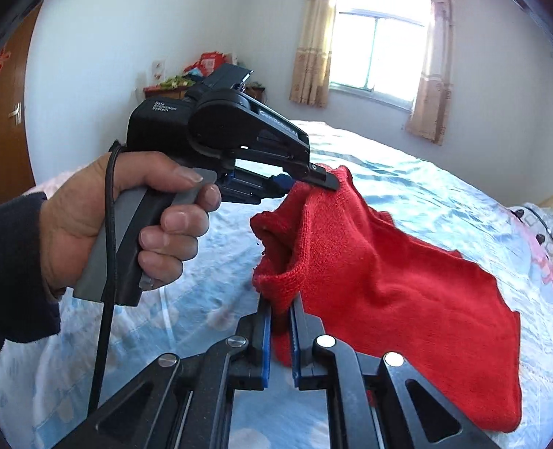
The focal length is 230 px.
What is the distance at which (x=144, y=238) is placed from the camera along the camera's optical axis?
11.4cm

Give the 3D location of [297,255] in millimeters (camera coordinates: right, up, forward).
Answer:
(11, -17, 119)

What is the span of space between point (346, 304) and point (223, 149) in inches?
5.97

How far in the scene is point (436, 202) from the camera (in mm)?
464

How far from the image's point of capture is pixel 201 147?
13.3 cm

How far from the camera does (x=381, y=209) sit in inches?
14.44

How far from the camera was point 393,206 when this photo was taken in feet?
1.280

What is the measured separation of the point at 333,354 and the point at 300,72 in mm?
2287

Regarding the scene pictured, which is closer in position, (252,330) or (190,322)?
(252,330)

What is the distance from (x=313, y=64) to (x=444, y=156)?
1.431 m

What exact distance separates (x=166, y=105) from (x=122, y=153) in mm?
43

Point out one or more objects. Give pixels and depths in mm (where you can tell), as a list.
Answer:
- small red knitted garment (385, 280): 209 mm
- wooden door (4, 133)

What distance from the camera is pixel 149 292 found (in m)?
0.173

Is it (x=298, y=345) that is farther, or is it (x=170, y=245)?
(x=170, y=245)

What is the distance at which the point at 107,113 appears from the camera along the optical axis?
1.289 metres

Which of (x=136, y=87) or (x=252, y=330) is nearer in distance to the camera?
(x=252, y=330)

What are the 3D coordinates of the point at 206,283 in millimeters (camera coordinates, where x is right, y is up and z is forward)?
(-65, -54, 196)

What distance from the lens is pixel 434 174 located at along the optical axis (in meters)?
0.776
